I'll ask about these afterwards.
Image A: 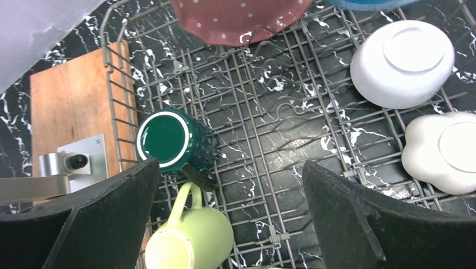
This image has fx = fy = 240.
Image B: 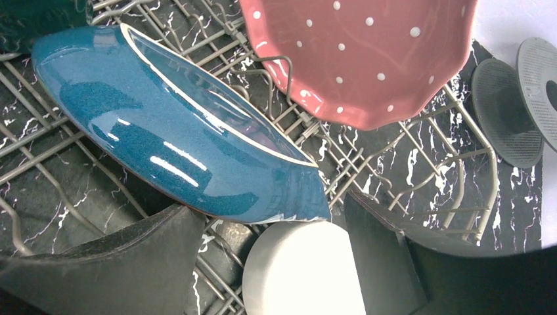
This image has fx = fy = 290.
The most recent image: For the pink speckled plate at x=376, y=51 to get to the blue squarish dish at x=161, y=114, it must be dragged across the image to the left.
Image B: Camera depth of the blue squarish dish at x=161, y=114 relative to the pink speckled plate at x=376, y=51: closer.
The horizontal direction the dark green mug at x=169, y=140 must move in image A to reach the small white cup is right.
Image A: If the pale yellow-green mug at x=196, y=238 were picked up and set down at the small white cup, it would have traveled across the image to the right.
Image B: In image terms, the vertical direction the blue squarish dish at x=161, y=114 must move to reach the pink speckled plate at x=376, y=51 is up.
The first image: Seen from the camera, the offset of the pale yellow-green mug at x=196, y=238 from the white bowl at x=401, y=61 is 0.229 metres to the left, 0.192 metres down and 0.015 metres back.
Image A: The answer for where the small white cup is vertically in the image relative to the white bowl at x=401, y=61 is down.
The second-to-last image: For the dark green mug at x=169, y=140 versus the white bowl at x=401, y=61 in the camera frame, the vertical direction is down.
